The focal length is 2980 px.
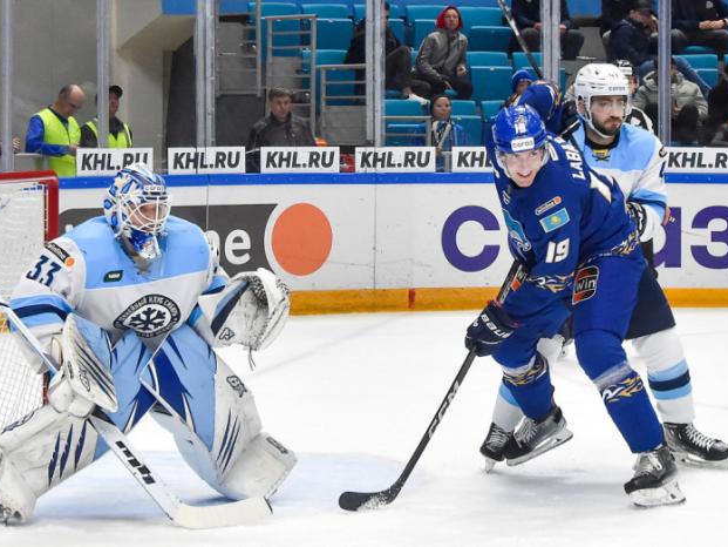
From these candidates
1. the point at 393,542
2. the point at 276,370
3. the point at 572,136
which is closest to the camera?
the point at 393,542

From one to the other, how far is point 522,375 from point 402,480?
0.67 metres

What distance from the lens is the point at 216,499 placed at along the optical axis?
26.3 feet

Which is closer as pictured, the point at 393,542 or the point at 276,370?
the point at 393,542

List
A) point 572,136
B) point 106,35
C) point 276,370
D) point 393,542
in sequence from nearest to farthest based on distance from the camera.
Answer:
point 393,542 < point 572,136 < point 276,370 < point 106,35

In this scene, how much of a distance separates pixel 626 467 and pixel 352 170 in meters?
6.95

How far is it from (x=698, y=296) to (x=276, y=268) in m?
2.36

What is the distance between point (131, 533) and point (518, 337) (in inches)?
57.4

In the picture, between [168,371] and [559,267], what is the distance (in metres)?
1.05

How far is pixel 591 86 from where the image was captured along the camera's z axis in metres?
9.20

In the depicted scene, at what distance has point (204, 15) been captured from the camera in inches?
600

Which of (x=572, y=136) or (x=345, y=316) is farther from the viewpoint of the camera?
(x=345, y=316)

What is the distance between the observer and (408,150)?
1566 centimetres

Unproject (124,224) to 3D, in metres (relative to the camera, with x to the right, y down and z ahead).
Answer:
(-0.61, -0.12, 7.53)

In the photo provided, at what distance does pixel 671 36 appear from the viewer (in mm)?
16184

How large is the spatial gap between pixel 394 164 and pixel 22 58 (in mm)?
2098

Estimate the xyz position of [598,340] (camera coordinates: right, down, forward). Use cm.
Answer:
(61, 17, 770)

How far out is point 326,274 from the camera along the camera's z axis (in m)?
15.6

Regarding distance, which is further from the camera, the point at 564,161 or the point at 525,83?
the point at 525,83

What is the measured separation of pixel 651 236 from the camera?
353 inches

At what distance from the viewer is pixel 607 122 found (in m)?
9.32

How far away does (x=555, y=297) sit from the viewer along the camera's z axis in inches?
315

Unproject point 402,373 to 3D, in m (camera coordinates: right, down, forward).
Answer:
(0.16, 0.41, 12.21)
